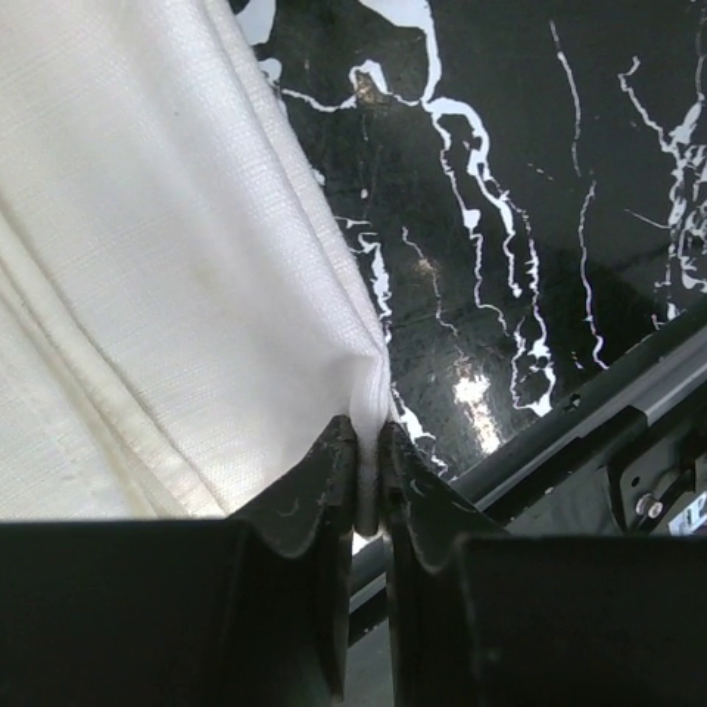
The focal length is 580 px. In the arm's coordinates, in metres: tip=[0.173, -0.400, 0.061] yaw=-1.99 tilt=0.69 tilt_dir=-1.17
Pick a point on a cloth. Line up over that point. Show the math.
Cloth: pixel (143, 324)
Where the gripper would land: (298, 368)
Offset right in the picture ≈ -0.047 m
Offset up in the picture ≈ 0.025 m
Picture right, in the arm's axes = (cos(yaw), sin(yaw)) = (cos(-1.99), sin(-1.99)) = (-0.407, -0.913)
Picture up, in the arm's axes = (-sin(yaw), cos(yaw)) = (0.913, -0.407)
Move = offset right * picture right + offset up * picture up = -0.047 * (-0.407, -0.913) + 0.025 * (0.913, -0.407) = (0.042, 0.033) m
Goal = tip + move = (0.173, -0.400) + (0.042, 0.033) = (0.215, -0.367) m
Distance to move = sqrt(0.042^2 + 0.033^2) = 0.053 m
Lined up already (within 0.02 m)? 0.053 >= 0.02, so no
